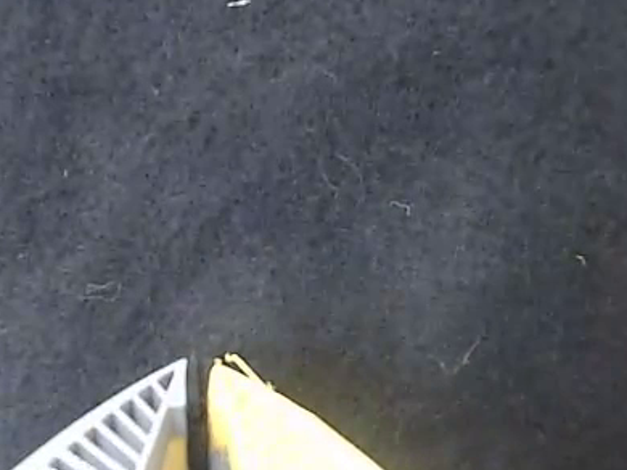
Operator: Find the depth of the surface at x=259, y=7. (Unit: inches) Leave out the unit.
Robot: 5.9
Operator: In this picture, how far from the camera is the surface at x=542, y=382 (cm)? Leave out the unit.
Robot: 14.2
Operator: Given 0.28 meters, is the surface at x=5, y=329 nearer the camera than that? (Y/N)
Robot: Y.
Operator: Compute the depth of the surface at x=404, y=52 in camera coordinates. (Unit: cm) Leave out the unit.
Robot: 15.0
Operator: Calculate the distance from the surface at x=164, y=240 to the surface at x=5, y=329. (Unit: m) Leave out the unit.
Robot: 0.036
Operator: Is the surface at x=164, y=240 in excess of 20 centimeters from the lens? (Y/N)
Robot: N.
